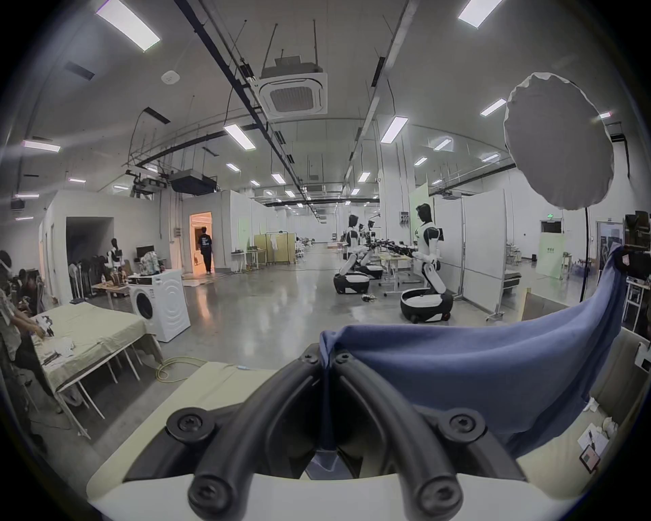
From the camera, how far is the spot at x=356, y=138?
1. 31.28 m
2. 10.30 m
3. 5.91 m
4. 17.95 m
=> 3
Which one is closer up, the spot at x=288, y=283 or the spot at x=248, y=139?
1. the spot at x=288, y=283
2. the spot at x=248, y=139
=> 2
Tell me the distance between the camera and the spot at x=273, y=368.
1. 0.72 m
2. 1.56 m
=> 2
